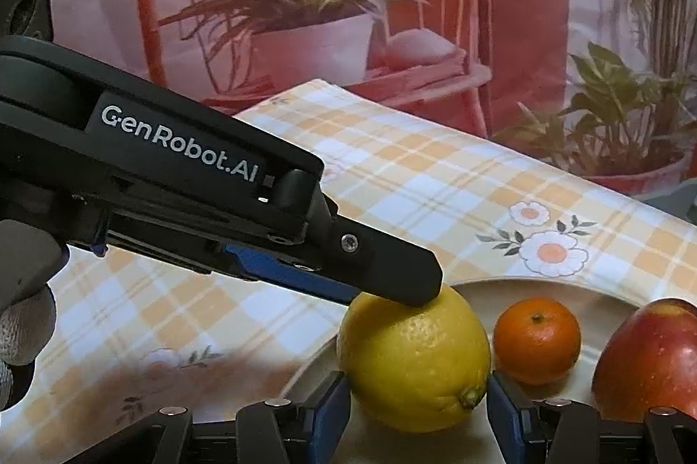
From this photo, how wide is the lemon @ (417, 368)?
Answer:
4.6 cm
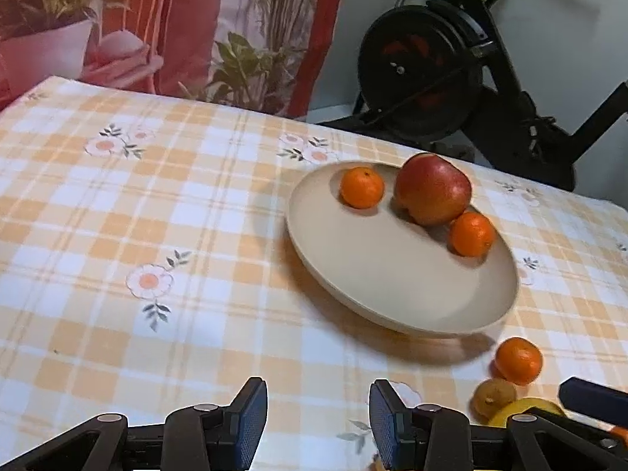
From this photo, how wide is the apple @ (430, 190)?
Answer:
6.4 cm
